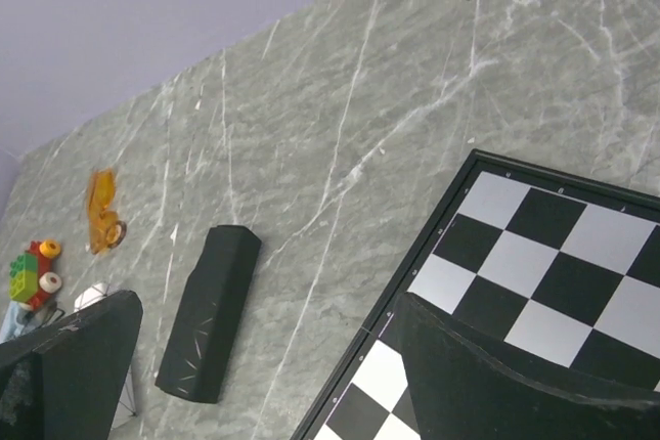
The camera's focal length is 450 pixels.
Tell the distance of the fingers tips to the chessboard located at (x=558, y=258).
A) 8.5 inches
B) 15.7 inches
A
